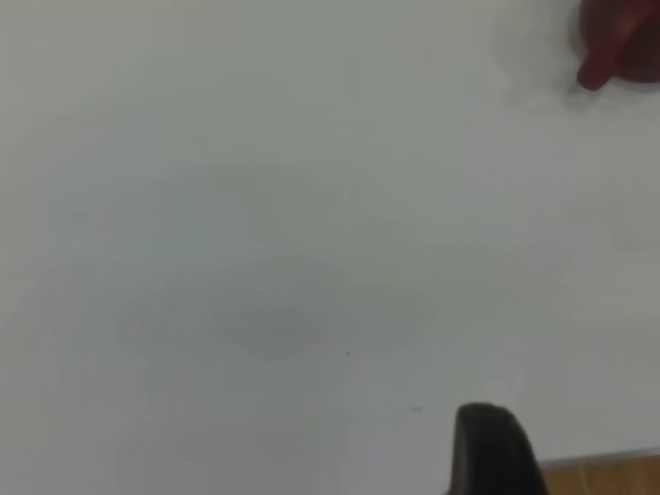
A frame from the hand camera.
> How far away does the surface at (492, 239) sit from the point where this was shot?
About 0.529 meters
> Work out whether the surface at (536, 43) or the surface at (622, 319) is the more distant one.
The surface at (536, 43)
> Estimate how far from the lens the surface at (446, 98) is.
About 0.575 meters
